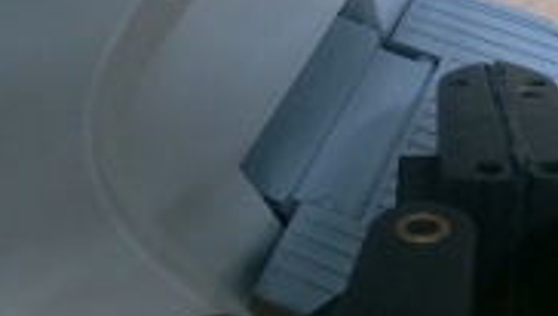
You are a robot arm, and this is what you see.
Of the spot at [354, 314] and the grey pedal @ [495, 32], nearest the camera position is the spot at [354, 314].
Seen from the camera, the spot at [271, 204] lies at a depth of 4.6 inches.
The distance separating the spot at [354, 314] and the grey pedal @ [495, 32] is roughly 3.2 inches.
The distance separating the spot at [271, 204] and the spot at [556, 1] is roughly 2.9 inches.
From the lens, the spot at [556, 1] is about 5.2 inches away.
